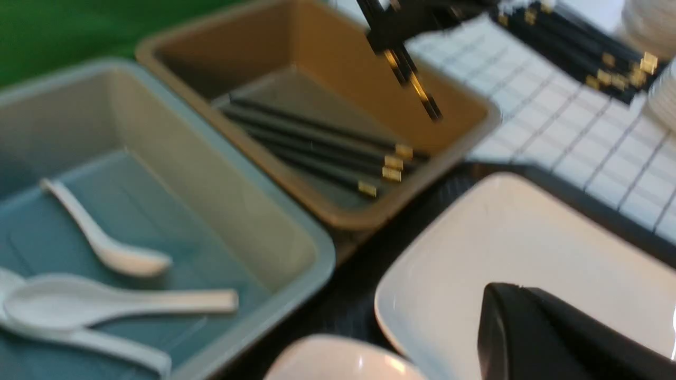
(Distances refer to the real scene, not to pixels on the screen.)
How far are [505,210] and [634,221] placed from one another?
0.12 meters

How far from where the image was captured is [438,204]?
47.5 cm

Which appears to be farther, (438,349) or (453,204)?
(453,204)

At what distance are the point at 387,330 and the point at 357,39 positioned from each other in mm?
323

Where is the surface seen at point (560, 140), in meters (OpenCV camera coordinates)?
(0.264, -0.066, 0.574)

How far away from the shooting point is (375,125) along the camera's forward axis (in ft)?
1.80

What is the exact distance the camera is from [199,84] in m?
0.52

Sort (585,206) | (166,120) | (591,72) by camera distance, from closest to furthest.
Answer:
1. (166,120)
2. (585,206)
3. (591,72)

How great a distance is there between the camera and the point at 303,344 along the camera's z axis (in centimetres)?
34.0

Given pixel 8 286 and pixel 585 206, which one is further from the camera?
pixel 585 206

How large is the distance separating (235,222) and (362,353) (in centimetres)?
14.8

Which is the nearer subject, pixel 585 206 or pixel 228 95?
pixel 585 206

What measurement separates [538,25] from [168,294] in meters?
0.66

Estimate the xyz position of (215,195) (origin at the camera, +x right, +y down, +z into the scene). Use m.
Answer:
(-0.105, 0.000, 0.403)

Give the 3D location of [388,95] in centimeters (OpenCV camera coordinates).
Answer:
(5.4, -11.2, 53.0)

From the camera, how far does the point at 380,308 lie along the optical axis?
370 millimetres

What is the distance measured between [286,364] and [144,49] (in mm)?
319

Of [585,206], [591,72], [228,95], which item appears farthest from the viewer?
[591,72]

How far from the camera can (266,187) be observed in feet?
1.18

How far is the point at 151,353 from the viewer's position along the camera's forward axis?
34.6cm

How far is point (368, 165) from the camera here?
19.86 inches

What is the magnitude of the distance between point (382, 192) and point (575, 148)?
0.26 metres

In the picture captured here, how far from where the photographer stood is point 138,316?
0.37 m
